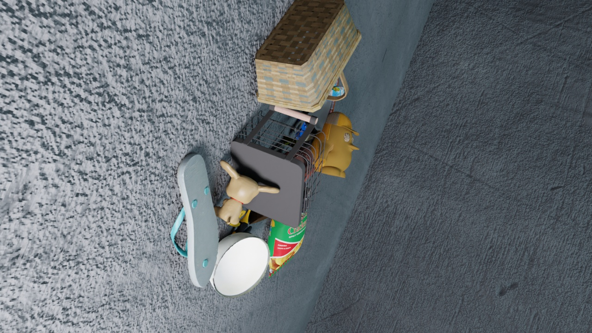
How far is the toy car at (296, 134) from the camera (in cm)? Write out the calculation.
Edge pixels: (303, 121), (287, 145)
True size ~ 8.1 cm
Apparent size = sqrt((303 - 287)**2 + (145 - 121)**2) = 29 px
Focal length ~ 420 px
Depth = focal length * true size / apparent size = 420 * 8.1 / 29 = 117.3 cm
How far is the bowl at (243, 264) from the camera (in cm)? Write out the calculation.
Edge pixels: (239, 232), (239, 295)
True size ~ 14.4 cm
Apparent size = 295 - 232 = 63 px
Depth = focal length * true size / apparent size = 420 * 14.4 / 63 = 96.0 cm
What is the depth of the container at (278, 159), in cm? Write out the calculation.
Edge pixels: (280, 107), (262, 215)
True size ~ 24.2 cm
Apparent size = sqrt((280 - 262)**2 + (215 - 107)**2) = 109 px
Depth = focal length * true size / apparent size = 420 * 24.2 / 109 = 93.2 cm
